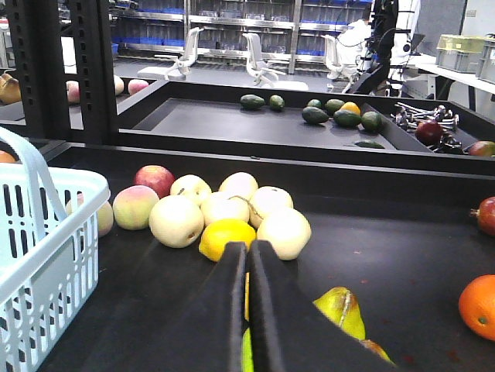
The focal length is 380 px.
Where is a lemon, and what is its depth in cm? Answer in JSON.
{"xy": [226, 230], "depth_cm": 57.5}
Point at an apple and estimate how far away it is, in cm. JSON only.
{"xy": [175, 217], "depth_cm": 59.1}
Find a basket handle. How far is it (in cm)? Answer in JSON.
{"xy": [35, 166], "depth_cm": 33.6}
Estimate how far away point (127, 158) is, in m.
0.835
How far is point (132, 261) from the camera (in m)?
0.582
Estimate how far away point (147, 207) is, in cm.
65.1
